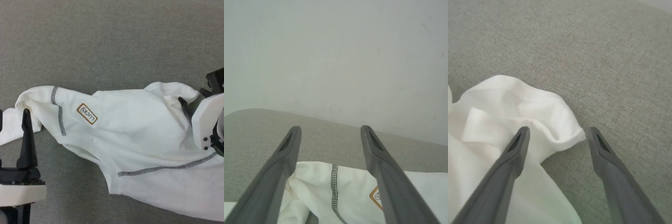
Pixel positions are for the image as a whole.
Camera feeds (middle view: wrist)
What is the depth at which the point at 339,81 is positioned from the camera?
55.0cm

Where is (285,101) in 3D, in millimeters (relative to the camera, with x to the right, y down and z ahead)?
(-203, -41, 612)

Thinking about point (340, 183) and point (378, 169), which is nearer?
point (378, 169)

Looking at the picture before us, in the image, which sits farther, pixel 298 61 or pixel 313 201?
pixel 298 61

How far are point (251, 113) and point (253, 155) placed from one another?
0.21 m

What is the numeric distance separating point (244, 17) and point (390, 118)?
623 mm

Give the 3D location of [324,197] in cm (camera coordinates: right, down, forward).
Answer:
(-1.6, 11.6, 21.0)

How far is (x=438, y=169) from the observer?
32.1 cm

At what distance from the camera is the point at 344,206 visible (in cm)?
20.9

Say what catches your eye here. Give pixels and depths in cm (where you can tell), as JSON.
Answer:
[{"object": "brown-bordered label", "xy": [376, 195]}, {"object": "pale wall", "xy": [337, 46], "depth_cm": 49.7}]

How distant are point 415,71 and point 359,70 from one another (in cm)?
18.7

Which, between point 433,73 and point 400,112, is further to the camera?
point 400,112

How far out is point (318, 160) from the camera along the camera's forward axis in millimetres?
291

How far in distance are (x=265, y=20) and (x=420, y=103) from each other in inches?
23.80

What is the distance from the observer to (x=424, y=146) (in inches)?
16.14

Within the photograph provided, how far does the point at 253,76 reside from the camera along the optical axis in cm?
58.0

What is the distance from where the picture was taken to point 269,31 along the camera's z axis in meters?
0.50

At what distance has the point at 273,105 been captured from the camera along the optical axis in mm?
626
